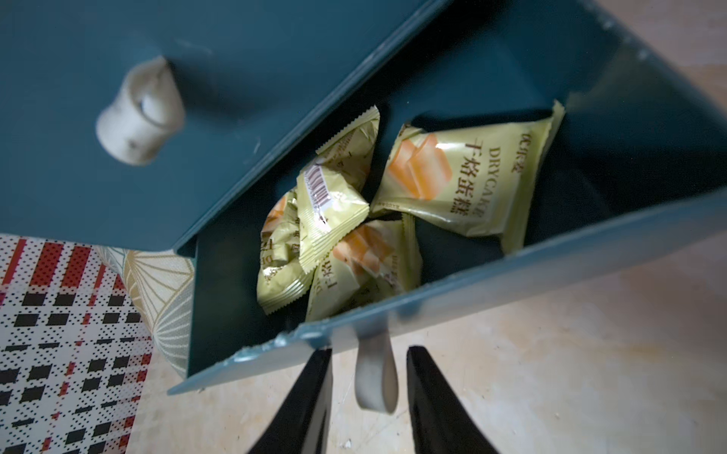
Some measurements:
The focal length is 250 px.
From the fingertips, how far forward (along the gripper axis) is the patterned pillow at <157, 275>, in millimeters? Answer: 128
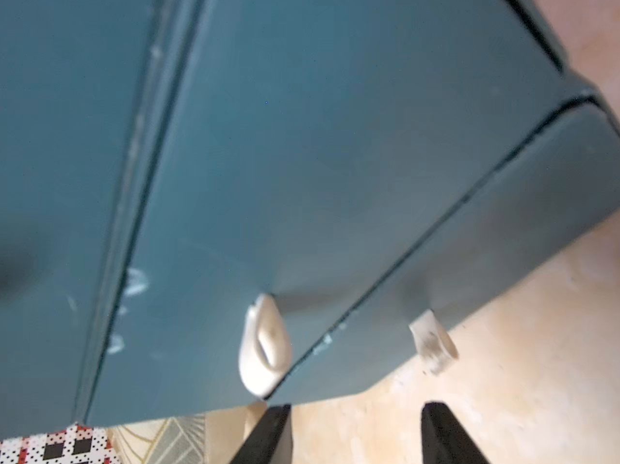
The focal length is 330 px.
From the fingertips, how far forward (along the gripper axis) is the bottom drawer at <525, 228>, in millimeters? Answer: 43
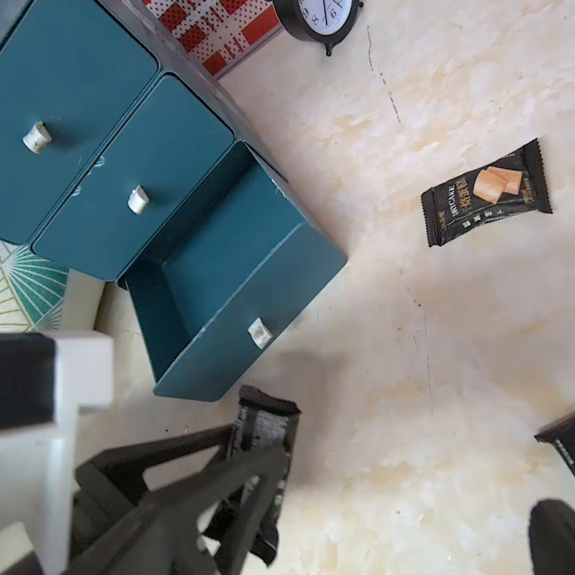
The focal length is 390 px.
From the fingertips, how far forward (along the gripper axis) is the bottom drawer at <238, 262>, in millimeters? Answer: 324
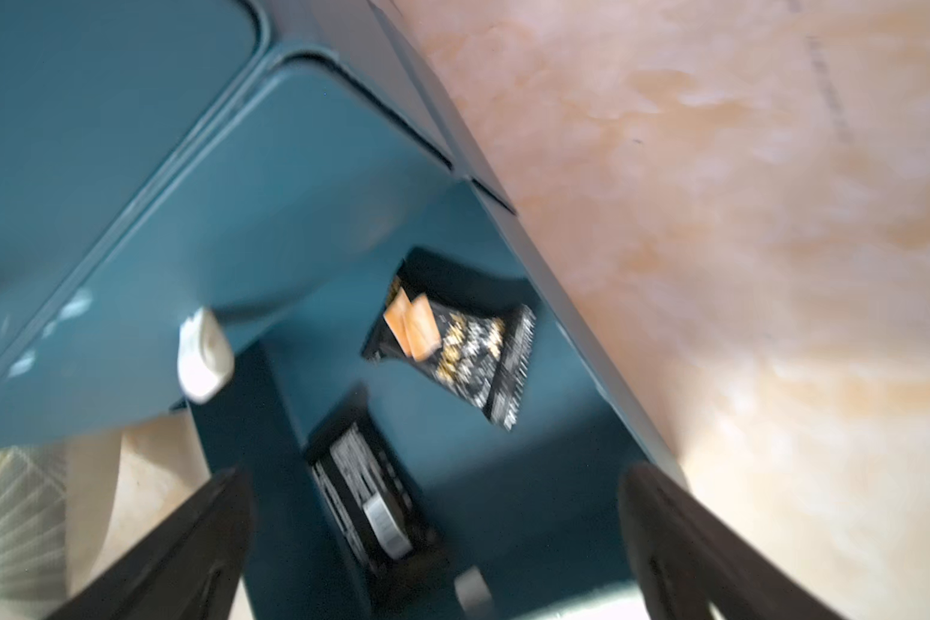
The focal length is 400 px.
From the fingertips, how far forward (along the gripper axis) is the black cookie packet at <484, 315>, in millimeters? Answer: 94
